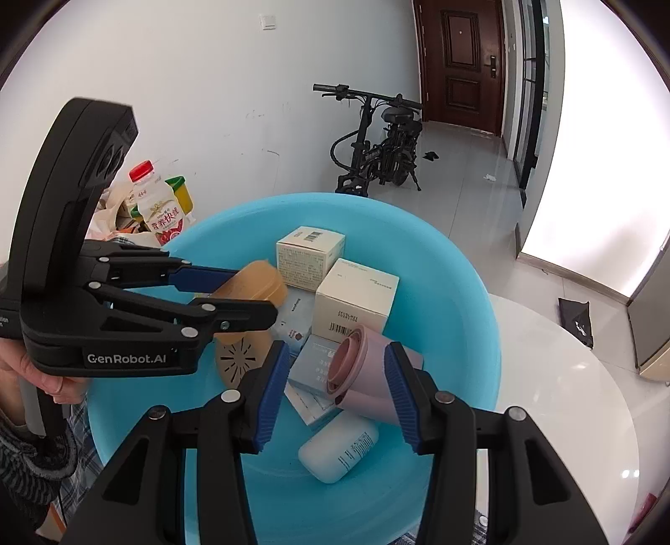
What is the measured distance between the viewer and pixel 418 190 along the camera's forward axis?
180.1 cm

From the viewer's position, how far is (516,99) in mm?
1653

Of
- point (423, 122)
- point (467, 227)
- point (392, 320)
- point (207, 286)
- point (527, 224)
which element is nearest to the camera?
point (207, 286)

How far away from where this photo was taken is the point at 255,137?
96.0 cm

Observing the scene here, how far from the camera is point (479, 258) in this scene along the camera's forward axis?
127.9 cm

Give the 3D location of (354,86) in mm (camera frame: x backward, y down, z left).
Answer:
(-1450, -1389, -149)

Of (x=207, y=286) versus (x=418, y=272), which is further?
(x=418, y=272)

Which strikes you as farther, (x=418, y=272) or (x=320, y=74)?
(x=320, y=74)

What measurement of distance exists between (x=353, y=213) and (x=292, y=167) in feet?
3.808

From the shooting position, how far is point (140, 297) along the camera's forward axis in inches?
3.65

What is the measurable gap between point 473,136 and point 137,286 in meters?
3.765

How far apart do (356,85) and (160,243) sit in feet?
5.926

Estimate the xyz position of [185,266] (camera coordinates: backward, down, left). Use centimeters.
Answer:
(-15.3, -1.0, 9.9)

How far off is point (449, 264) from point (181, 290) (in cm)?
18.8

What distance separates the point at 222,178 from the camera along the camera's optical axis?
0.901 metres

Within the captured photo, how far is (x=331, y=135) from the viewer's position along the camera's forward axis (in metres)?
1.437

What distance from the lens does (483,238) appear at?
1.383 m
